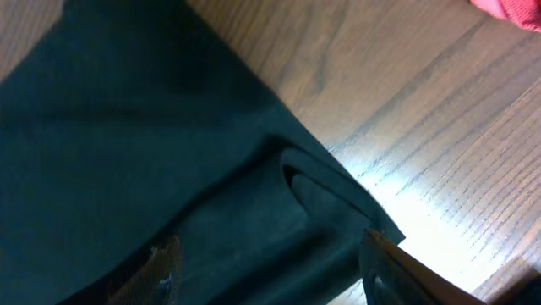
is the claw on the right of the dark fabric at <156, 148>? yes
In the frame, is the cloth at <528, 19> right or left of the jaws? right
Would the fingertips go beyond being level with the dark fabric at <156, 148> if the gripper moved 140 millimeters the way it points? yes
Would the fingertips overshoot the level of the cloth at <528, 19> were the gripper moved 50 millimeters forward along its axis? no
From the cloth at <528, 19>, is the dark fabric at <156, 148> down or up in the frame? down
